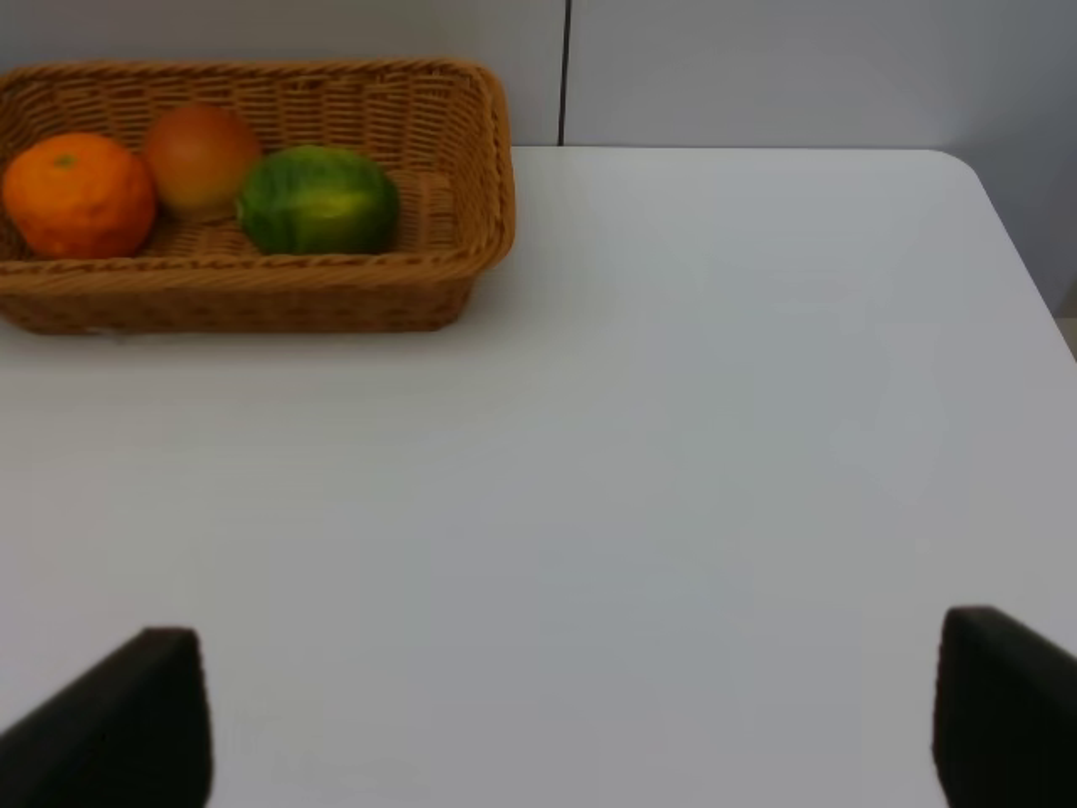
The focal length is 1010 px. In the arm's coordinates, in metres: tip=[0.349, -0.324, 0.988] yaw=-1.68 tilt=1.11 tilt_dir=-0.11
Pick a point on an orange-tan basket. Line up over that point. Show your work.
Orange-tan basket: pixel (254, 302)
Spot straight below the gripper: below the picture
Error right in the picture ≈ -0.143 m
Error up in the picture ≈ 0.319 m
Picture right, in the arm's axes = (cos(yaw), sin(yaw)) = (cos(-1.68), sin(-1.68)) = (-0.109, -0.994)
Picture up, in the arm's axes = (-sin(yaw), cos(yaw)) = (0.994, -0.109)
Move = error right × picture right + error up × picture up = -0.143 × (-0.109, -0.994) + 0.319 × (0.994, -0.109) = (0.333, 0.107) m
Target = tip + move = (0.349, -0.324) + (0.333, 0.107) = (0.682, -0.217) m
Length of the move = √(0.333² + 0.107²) = 0.350 m
Lined up before moving (within 0.02 m)? 0.350 ≥ 0.02, so no
